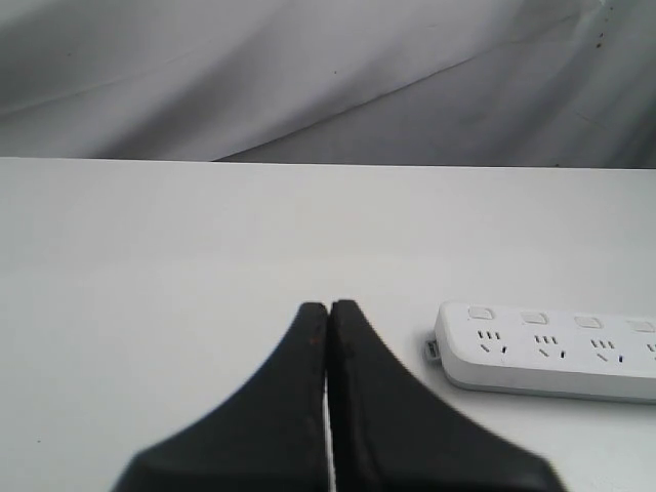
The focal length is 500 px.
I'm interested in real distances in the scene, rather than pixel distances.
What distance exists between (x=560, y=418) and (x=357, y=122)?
2.324ft

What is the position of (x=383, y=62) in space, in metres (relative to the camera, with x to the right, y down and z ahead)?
(0.103, -0.289, 0.908)

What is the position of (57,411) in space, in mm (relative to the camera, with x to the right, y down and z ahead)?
(-167, 117, 317)

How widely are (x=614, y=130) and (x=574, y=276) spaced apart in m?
0.754

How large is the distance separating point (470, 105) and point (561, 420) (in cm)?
75.9

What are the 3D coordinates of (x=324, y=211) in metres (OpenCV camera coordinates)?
(-0.002, -0.013, 0.558)

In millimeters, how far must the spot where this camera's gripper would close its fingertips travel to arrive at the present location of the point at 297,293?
313

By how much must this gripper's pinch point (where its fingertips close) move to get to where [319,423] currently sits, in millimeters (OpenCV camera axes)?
(-3, -4, -50)

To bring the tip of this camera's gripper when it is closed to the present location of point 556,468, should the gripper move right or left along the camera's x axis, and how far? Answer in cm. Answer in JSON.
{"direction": "right", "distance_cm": 13.4}

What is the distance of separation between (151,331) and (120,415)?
76mm

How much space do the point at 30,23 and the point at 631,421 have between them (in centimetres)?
89.4

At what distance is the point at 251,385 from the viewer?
80 mm

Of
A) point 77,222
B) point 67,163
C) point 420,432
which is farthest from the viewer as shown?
point 67,163

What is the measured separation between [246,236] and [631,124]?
0.950 meters

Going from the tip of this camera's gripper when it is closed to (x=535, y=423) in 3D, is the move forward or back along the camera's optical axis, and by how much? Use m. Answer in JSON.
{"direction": "forward", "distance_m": 0.207}

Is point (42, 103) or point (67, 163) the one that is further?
point (42, 103)

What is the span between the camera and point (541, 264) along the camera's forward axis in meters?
0.488

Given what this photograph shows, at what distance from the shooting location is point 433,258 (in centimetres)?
48.5

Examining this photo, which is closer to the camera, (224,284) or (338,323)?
(338,323)

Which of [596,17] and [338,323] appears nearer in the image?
[338,323]

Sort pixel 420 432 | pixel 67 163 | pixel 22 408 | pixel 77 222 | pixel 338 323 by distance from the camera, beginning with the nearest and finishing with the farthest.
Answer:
pixel 420 432
pixel 338 323
pixel 22 408
pixel 77 222
pixel 67 163

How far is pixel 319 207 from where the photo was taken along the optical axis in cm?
56.7

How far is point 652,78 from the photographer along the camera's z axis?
1.030 metres

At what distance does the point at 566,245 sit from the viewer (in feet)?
1.712

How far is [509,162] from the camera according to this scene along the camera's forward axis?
1072 mm

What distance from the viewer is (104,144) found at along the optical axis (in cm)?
88.9

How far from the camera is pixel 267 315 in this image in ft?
1.327
